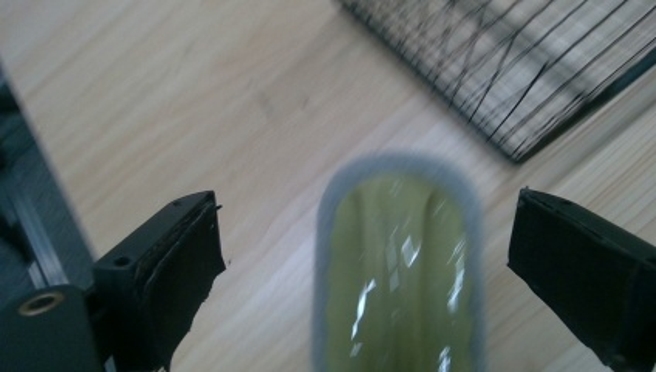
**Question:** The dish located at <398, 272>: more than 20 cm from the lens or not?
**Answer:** No.

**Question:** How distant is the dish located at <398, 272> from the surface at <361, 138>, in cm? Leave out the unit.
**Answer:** 8.3

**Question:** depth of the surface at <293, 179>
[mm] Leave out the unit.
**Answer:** 197

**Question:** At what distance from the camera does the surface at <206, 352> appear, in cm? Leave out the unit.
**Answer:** 18.6

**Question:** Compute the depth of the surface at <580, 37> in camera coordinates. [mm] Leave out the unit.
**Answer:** 176

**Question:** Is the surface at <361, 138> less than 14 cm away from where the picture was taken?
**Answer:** No.

